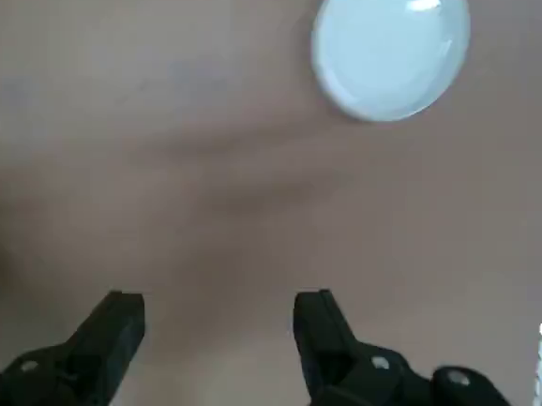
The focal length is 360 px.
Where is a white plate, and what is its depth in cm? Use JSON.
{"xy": [390, 33], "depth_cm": 43.6}
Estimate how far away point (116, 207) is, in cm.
46.6
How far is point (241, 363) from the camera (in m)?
0.546
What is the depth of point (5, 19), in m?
0.399
